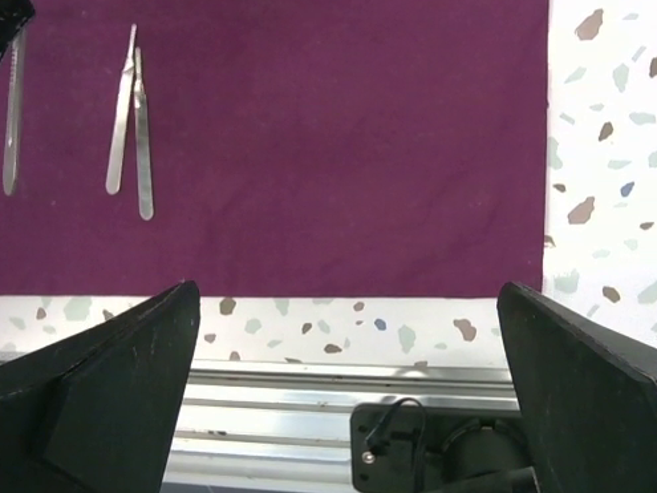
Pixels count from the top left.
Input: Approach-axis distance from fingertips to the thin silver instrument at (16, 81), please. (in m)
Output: 0.256 metres
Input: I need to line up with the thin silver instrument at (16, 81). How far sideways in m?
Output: Left 0.256 metres
